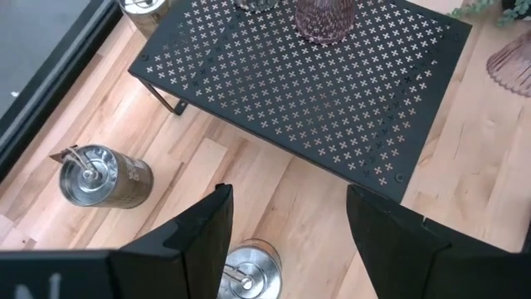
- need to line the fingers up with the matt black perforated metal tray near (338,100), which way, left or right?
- Right
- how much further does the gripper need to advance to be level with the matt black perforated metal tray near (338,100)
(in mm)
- Roughly 186 millimeters
